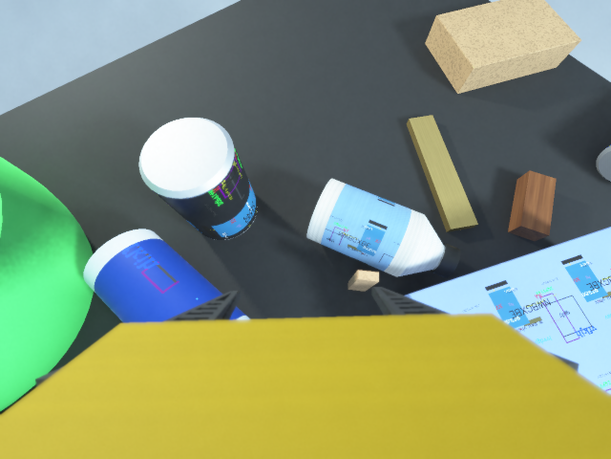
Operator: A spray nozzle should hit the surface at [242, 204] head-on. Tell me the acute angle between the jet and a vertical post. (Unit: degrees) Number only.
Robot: 90
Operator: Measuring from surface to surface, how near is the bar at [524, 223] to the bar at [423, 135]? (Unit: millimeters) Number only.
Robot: 37
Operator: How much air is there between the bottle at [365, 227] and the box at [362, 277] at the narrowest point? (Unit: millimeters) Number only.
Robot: 12
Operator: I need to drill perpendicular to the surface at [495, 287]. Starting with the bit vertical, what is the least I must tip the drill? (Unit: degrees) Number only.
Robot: 0
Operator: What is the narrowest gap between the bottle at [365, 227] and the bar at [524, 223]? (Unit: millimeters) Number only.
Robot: 83
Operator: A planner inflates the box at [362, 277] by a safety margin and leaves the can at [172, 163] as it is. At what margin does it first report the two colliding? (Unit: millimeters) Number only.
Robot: 121
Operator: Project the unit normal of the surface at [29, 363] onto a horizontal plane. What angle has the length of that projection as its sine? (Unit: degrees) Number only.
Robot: 81
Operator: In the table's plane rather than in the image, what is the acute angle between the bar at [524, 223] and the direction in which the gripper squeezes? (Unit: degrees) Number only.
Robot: 66
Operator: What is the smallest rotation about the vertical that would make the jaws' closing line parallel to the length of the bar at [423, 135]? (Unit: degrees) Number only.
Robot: 81
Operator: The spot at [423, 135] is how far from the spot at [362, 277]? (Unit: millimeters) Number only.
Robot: 211
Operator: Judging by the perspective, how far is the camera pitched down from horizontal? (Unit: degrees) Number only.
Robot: 70
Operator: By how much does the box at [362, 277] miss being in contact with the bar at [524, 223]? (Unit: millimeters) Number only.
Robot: 169
